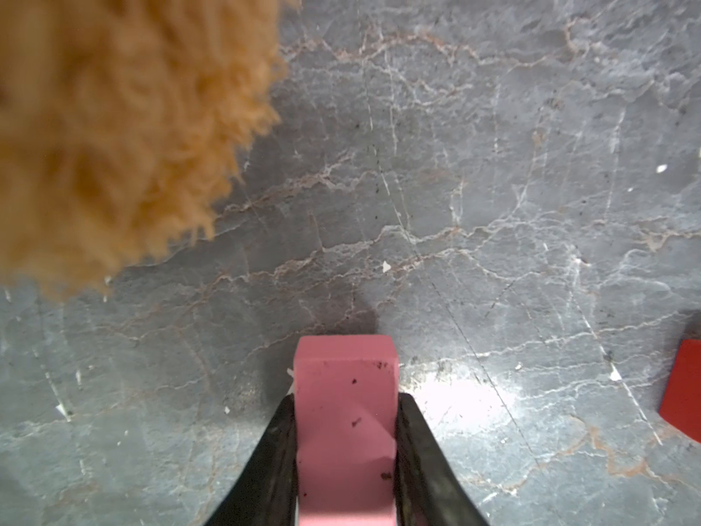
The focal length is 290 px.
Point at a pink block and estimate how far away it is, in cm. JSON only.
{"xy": [345, 367], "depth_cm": 7.9}
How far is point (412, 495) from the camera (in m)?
0.061
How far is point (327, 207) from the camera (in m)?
0.090
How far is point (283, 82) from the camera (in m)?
0.084
